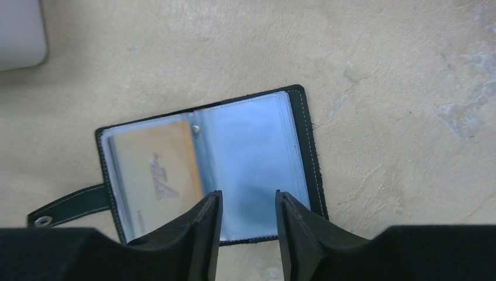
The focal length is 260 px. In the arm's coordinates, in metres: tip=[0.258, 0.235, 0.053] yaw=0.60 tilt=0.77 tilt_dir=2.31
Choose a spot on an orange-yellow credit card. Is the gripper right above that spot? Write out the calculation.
Orange-yellow credit card: pixel (154, 150)
Where the gripper would land: (255, 179)
Offset right in the image ≈ -0.069 m
Offset up in the image ≈ 0.020 m
Image right, in the arm's axes = (cos(yaw), sin(yaw)) = (cos(0.60), sin(0.60)) = (0.825, 0.565)
Image up, in the arm's axes = (-sin(yaw), cos(yaw)) = (-0.565, 0.825)
Move = offset right × image right + offset up × image up = -0.069 × (0.825, 0.565) + 0.020 × (-0.565, 0.825) = (-0.068, -0.022) m
Target = tip + move = (0.258, 0.235) + (-0.068, -0.022) = (0.190, 0.213) m
Length of the move = √((-0.068)² + (-0.022)²) = 0.071 m
Lined up (within 0.02 m)? 0.071 ≥ 0.02, so no
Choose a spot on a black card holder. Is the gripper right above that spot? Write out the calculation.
Black card holder: pixel (97, 198)
Where the gripper would land: (255, 179)
Offset right in the image ≈ -0.124 m
Offset up in the image ≈ -0.020 m
Image right, in the arm's axes = (cos(yaw), sin(yaw)) = (cos(0.60), sin(0.60)) = (0.825, 0.565)
Image up, in the arm's axes = (-sin(yaw), cos(yaw)) = (-0.565, 0.825)
Move = offset right × image right + offset up × image up = -0.124 × (0.825, 0.565) + (-0.020) × (-0.565, 0.825) = (-0.091, -0.087) m
Target = tip + move = (0.258, 0.235) + (-0.091, -0.087) = (0.167, 0.148) m
Length of the move = √((-0.091)² + (-0.087)²) = 0.126 m
Lined up (within 0.02 m)? 0.126 ≥ 0.02, so no
